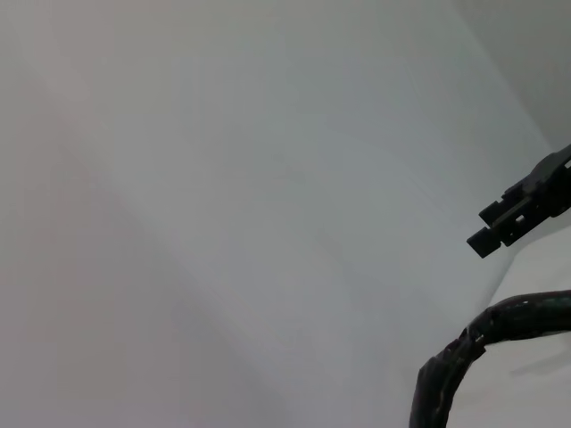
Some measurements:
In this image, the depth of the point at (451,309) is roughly 578 mm.
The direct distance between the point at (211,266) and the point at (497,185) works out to 475 mm.
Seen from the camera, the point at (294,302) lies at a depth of 458 mm.
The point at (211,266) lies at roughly 423 mm from the camera.
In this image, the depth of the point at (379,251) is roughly 547 mm.
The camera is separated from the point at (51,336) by 333 mm.
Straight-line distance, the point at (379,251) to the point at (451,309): 108 mm.
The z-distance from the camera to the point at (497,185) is 738 mm.
